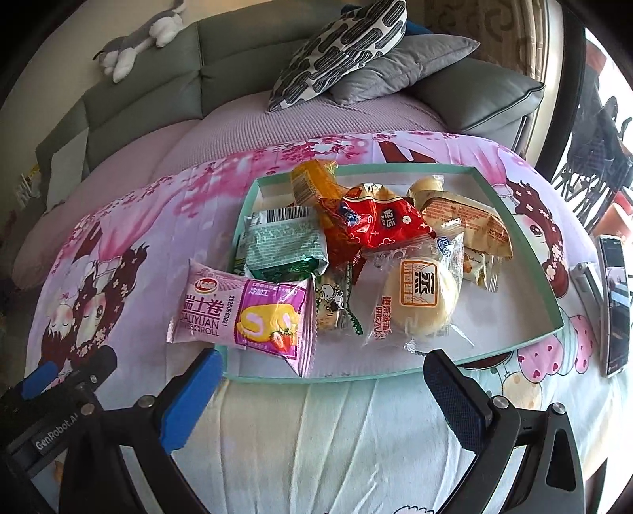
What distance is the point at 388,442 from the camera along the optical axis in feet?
0.438

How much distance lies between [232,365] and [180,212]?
0.810 ft

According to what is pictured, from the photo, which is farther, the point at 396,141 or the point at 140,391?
the point at 396,141

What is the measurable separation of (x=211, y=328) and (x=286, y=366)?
6.7 centimetres

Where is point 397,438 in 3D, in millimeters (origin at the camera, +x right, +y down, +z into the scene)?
(52, 109, 134)

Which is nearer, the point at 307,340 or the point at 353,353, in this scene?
the point at 307,340

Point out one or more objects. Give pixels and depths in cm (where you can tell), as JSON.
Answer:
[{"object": "shallow mint-green cardboard tray", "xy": [532, 263]}, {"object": "pink Swiss-roll packet", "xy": [241, 316], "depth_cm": 13.5}]

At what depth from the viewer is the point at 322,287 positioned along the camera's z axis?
0.597 ft

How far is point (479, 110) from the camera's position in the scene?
330 mm

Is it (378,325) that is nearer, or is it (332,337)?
(378,325)

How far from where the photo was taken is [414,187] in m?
0.219

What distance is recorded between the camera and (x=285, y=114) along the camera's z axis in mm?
434

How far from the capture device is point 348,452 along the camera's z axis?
0.133m

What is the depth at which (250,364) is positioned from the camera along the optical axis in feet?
0.585

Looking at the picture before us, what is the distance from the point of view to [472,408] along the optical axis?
62 mm

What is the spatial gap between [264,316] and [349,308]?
0.075m

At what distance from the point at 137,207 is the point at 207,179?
0.159 metres

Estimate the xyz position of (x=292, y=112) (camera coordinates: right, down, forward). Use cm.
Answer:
(-6.1, -36.3, 43.6)
